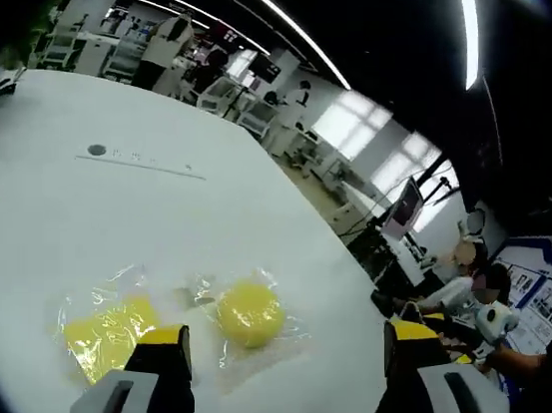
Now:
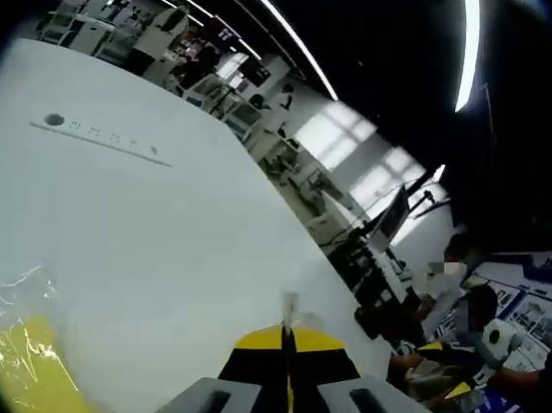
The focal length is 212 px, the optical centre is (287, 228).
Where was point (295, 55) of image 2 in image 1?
[303, 48]
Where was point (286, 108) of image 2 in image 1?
[303, 104]
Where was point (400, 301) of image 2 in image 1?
[414, 285]
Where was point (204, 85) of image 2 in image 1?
[217, 87]
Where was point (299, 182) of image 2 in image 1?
[322, 173]
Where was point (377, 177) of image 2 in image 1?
[397, 163]
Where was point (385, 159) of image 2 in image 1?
[404, 145]
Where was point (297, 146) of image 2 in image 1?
[316, 137]
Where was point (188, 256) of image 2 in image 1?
[231, 253]
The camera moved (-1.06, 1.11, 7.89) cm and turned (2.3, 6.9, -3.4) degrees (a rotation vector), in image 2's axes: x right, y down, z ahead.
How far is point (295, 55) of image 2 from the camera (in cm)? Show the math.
Same point in image 1: (303, 48)
Lens distortion: too large to triangulate
Estimated depth ≈ 427.5 cm
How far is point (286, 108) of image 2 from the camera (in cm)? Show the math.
Same point in image 1: (303, 104)
Lens distortion: too large to triangulate
Estimated depth ≈ 295.5 cm
